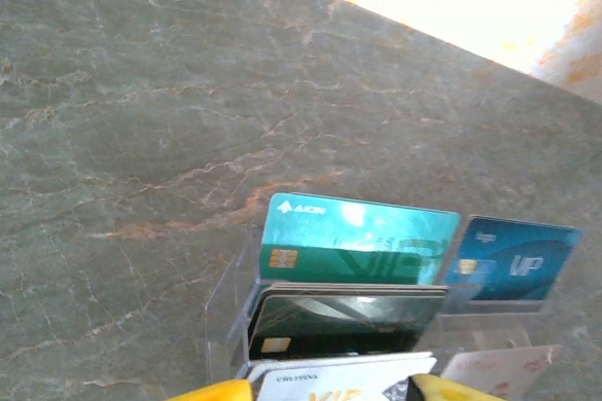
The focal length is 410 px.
remaining fingertip advance to the blue card at (516, 259) (meters): 0.122
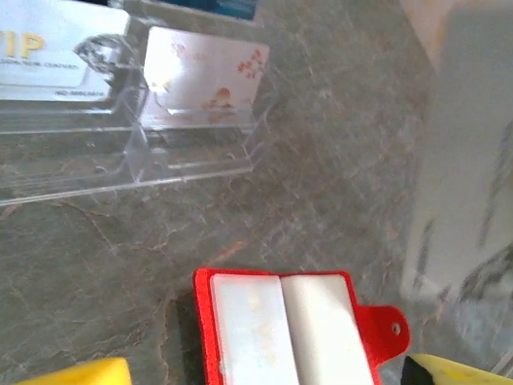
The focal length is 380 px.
remaining fingertip advance to the pale silvery credit card at (23, 49) (meters): 0.115
